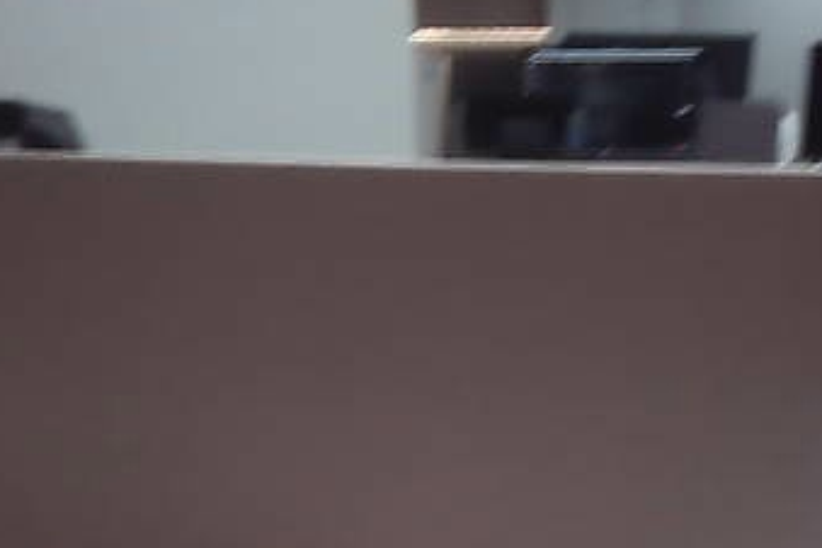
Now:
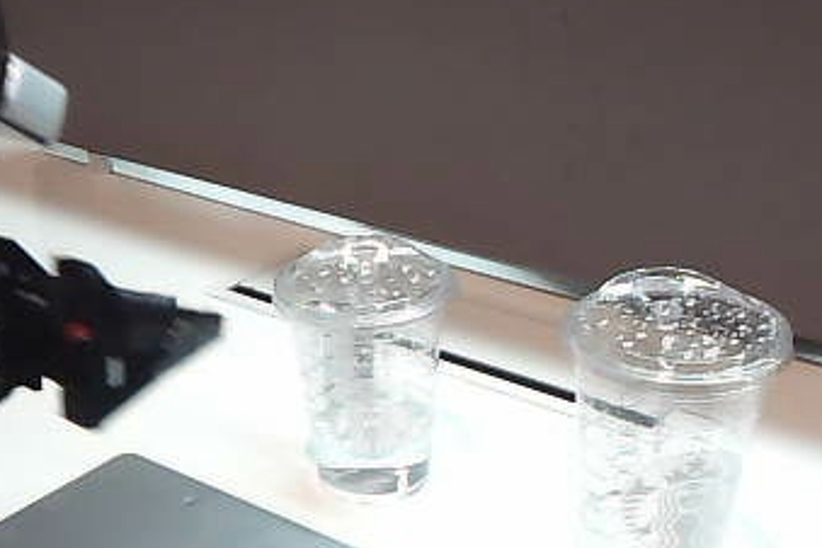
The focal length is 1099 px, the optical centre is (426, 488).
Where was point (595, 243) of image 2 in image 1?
[123, 540]
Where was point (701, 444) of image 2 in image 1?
out of view
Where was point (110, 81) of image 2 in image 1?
out of view
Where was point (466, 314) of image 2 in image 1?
out of view
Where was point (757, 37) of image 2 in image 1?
[222, 360]
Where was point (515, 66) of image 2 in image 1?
[23, 392]
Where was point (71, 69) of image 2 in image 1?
out of view
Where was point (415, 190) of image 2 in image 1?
out of view
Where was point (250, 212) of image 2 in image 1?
out of view
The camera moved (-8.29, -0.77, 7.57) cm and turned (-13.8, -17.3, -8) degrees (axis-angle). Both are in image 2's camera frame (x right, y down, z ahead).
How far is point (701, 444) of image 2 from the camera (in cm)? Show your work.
Same point in image 1: out of view, so can't triangulate
Depth by eye ≈ 46.4 cm
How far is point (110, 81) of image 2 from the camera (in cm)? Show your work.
Same point in image 1: out of view, so can't triangulate
Depth by eye ≈ 103.2 cm
